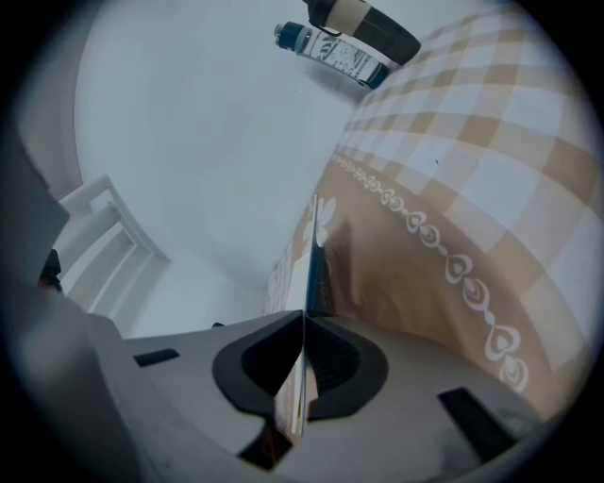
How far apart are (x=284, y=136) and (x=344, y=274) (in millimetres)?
411

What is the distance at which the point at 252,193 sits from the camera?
48.3 cm

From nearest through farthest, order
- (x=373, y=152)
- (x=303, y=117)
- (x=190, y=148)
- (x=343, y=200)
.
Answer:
(x=373, y=152) → (x=343, y=200) → (x=303, y=117) → (x=190, y=148)

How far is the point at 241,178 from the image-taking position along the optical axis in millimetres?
448

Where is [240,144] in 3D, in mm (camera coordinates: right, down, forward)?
(-196, -294, 378)

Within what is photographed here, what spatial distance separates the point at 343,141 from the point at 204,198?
21.04 inches

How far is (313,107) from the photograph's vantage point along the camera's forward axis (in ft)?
1.028

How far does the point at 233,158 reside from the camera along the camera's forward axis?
15.83 inches

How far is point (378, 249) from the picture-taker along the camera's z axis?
13.3 centimetres

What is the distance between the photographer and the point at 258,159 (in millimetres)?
410

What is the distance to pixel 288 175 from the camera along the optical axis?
443 mm

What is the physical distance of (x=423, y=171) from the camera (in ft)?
0.324

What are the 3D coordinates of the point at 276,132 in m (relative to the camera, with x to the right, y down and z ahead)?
(-0.079, -0.313, 0.359)

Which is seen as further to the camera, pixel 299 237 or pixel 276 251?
pixel 276 251

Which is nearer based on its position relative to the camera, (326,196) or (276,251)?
(326,196)

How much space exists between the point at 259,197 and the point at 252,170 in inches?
3.91

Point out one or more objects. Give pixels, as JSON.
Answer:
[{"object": "notebook", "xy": [310, 268]}]

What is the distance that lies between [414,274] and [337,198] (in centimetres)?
20.8
